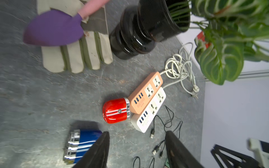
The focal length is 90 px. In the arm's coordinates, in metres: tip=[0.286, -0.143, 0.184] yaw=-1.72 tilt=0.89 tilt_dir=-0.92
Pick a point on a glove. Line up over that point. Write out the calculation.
Glove: pixel (75, 58)
Where the gripper would land: (89, 112)
Gap right in the image ≈ -0.038 m
Gap up in the image ≈ 0.113 m
Image right, in the arm's axes = (cos(yaw), sin(yaw)) = (cos(-1.72), sin(-1.72)) = (-0.149, -0.989)
Image up, in the arm's axes = (-sin(yaw), cos(yaw)) = (0.989, -0.149)
Move = gap right * image right + gap up * image up = -0.038 * (-0.149, -0.989) + 0.113 * (0.989, -0.149) = (0.117, 0.021) m
Target = tip + move = (0.286, -0.143) + (0.117, 0.021) = (0.403, -0.122) m
Length of the move = sqrt(0.117^2 + 0.021^2) = 0.119 m
Lined up before moving (within 0.02 m)? 0.119 >= 0.02, so no
